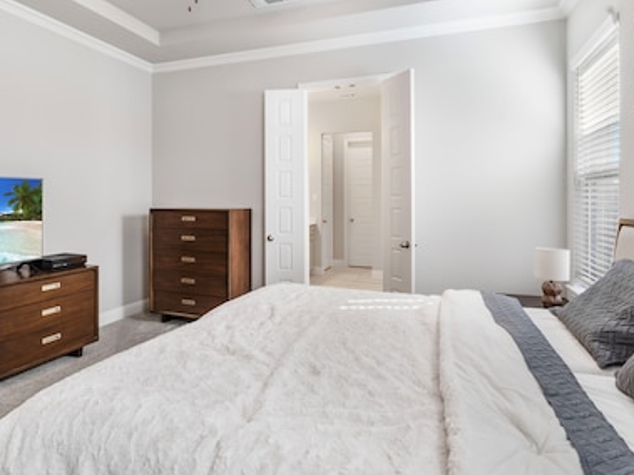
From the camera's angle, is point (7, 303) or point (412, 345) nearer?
point (412, 345)

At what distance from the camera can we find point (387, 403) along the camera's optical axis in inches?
46.9

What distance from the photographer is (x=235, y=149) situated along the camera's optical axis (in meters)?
4.27

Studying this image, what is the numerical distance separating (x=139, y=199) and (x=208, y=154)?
901 millimetres

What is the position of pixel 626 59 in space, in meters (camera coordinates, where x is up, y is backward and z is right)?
(0.94, -2.31, 1.60)

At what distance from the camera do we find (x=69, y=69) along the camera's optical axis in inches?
136

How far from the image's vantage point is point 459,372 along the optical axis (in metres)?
1.32

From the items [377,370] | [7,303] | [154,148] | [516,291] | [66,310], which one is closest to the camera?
[377,370]

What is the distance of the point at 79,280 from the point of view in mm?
3081

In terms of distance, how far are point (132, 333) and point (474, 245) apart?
3084mm

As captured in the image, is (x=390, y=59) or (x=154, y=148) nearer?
(x=390, y=59)

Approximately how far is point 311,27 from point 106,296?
319 centimetres

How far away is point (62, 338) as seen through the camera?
2939 millimetres

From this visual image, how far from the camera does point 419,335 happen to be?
5.75ft

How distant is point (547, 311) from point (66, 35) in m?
4.14

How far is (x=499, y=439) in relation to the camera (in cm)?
98

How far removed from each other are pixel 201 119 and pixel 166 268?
5.32 ft

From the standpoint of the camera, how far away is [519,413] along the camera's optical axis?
110cm

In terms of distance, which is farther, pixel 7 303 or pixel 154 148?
pixel 154 148

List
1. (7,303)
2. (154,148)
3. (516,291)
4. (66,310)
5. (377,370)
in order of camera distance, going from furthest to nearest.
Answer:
(154,148) > (516,291) > (66,310) > (7,303) > (377,370)

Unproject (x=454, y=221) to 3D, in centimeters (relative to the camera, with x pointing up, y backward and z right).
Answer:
(15, -370, 115)

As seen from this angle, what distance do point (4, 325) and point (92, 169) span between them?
1732mm

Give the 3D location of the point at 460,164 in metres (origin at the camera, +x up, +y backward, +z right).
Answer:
(0.63, -3.66, 1.20)
